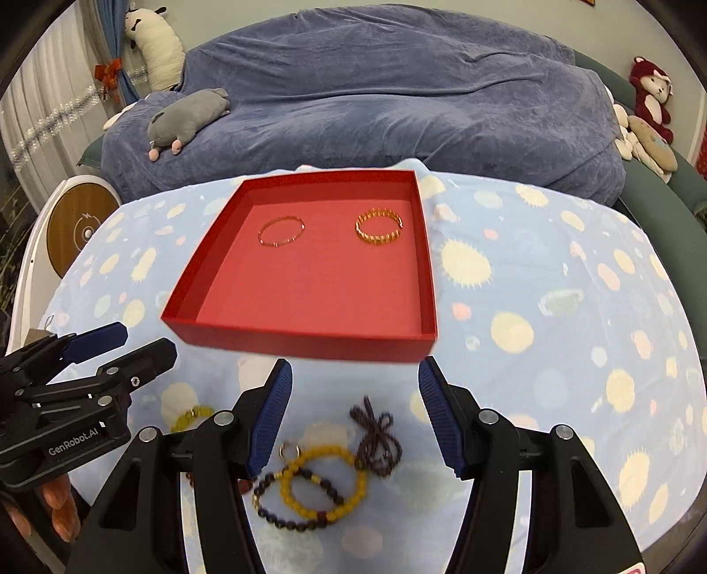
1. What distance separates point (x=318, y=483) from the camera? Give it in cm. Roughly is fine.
17 cm.
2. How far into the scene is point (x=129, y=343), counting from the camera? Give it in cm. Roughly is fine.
25 cm.
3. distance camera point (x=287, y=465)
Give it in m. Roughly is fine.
0.18 m.
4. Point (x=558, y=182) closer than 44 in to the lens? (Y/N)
Y.
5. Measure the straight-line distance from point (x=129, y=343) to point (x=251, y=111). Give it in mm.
1123 mm.
